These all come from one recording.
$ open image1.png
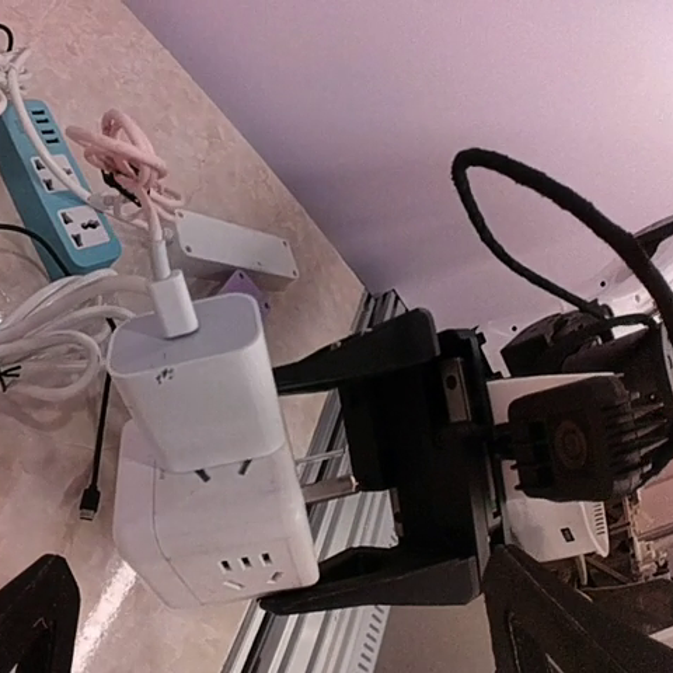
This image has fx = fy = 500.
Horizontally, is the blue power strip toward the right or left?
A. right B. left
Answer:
B
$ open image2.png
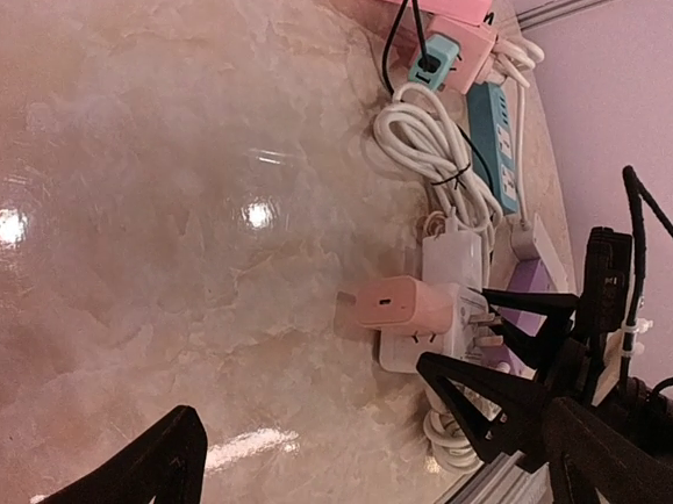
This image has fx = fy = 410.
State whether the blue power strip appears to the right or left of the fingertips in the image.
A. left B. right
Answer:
B
